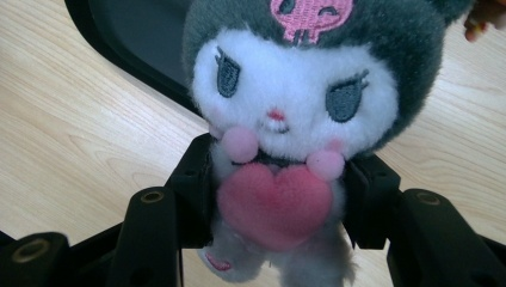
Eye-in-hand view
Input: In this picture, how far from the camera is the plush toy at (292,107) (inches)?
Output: 2.7
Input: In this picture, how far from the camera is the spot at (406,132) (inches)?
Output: 8.6
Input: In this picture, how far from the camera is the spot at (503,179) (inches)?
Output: 8.4
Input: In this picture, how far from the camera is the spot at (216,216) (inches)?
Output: 3.3
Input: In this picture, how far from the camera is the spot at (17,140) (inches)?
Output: 10.5
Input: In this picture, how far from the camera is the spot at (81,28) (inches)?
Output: 8.4
